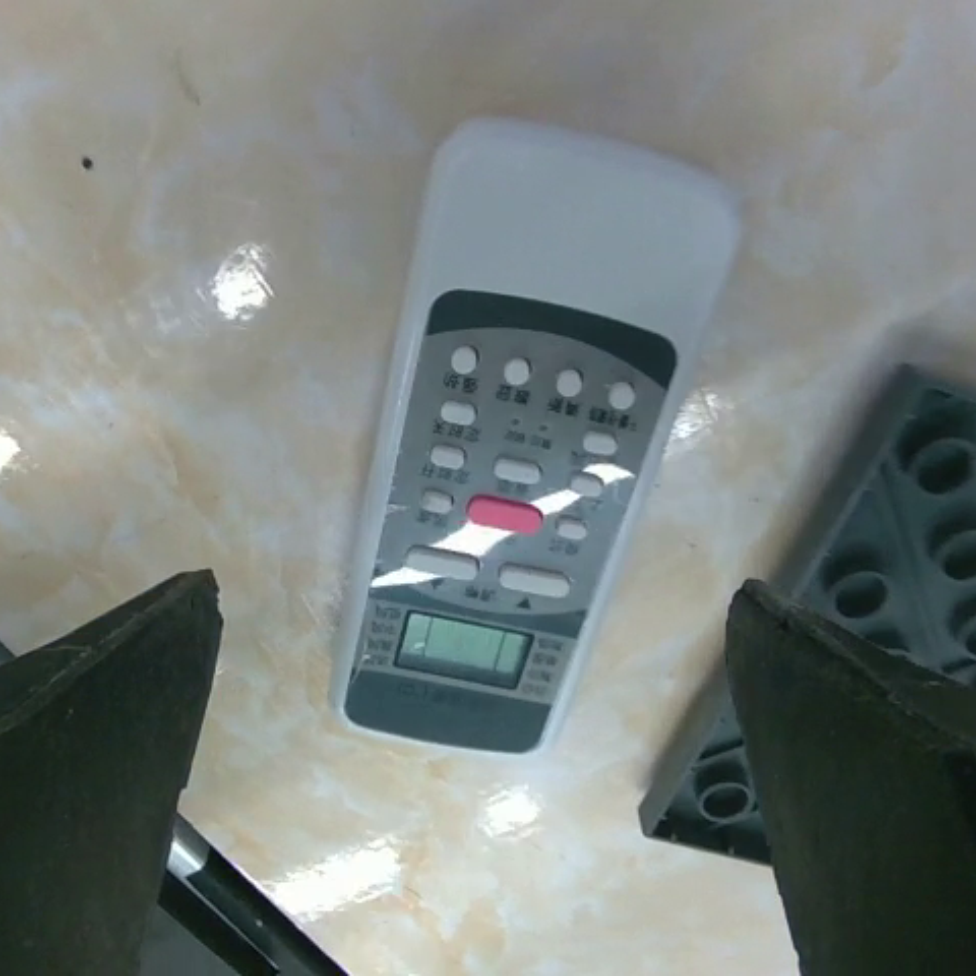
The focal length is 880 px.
The white remote control — how wide is it in reality?
0.053 m
What's the z-distance of the white remote control from the camera?
0.155 m
What's the end-to-end length of the white remote control?
0.130 m
